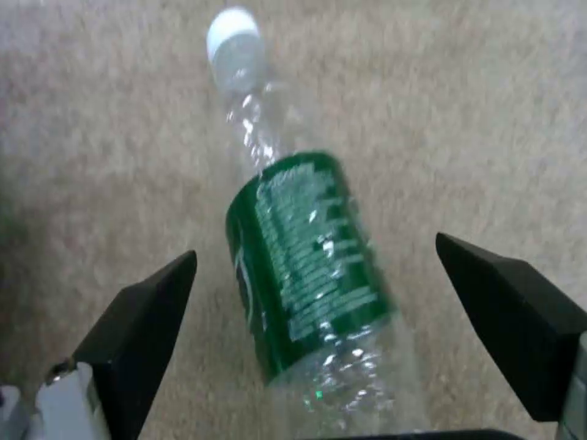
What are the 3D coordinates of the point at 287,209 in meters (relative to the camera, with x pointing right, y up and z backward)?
(-0.002, 0.002, -0.114)

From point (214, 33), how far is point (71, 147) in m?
0.104

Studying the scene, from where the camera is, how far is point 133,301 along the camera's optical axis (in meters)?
0.087

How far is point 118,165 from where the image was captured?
181 mm

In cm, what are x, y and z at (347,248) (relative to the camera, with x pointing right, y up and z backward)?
(2.0, -0.9, -11.4)

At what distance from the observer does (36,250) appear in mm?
165

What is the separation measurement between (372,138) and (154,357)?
15.3cm

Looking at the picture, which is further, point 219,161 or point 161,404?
point 219,161

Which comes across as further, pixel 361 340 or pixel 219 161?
pixel 219 161

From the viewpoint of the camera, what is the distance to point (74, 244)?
0.167 metres

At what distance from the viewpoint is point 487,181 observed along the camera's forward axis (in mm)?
184

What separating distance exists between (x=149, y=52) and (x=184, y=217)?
3.85 inches

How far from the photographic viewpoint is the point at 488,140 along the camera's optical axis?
0.192 m

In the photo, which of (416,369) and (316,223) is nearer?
(316,223)

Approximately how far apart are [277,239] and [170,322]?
42mm

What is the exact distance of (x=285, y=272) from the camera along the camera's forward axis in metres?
0.110

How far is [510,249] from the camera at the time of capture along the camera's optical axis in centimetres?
17.2
